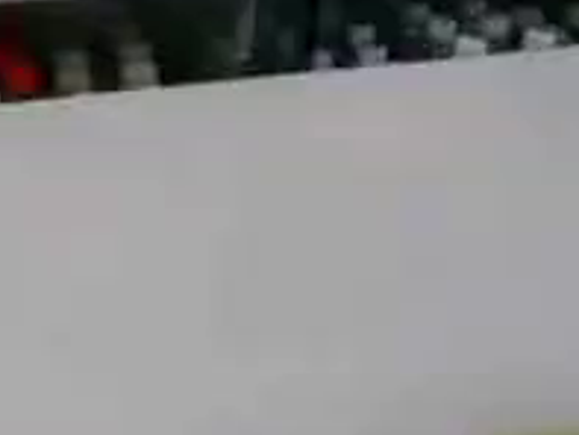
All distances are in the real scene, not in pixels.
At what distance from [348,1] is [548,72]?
2.479 feet

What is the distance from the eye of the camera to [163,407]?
255 millimetres

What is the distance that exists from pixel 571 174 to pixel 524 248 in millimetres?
65

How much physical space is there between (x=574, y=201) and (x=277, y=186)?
0.107 metres

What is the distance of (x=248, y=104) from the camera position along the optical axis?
1.439 feet

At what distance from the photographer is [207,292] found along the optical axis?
30.4 cm

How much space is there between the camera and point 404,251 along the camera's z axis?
33.7 centimetres

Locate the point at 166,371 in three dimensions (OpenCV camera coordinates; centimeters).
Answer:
(-3.5, 4.3, 26.8)

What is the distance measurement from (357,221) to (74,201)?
0.333ft

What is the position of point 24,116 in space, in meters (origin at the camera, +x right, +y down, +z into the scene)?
(-0.116, -0.044, 0.414)

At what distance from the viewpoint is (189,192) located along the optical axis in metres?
0.363

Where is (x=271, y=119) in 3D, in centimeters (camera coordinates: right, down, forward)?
(-1.0, -4.2, 42.7)

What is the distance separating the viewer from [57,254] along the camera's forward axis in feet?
1.044

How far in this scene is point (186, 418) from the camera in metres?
0.251

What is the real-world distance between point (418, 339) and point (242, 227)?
8.0 cm

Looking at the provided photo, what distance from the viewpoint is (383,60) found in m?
1.134

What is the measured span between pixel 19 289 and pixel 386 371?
11.5 centimetres

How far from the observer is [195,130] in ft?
1.348
